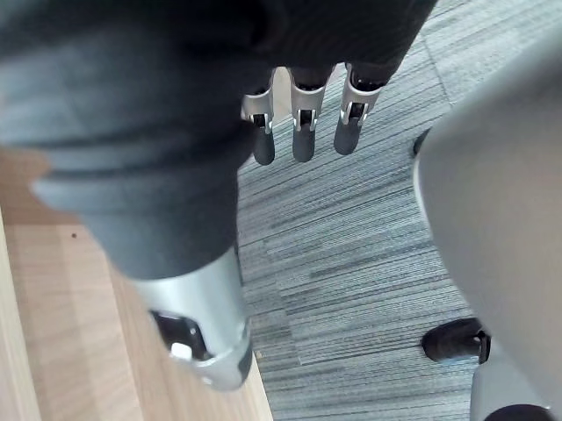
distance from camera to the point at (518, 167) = 6.8 centimeters
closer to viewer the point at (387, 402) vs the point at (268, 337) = The point at (387, 402)
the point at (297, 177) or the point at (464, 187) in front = The point at (464, 187)
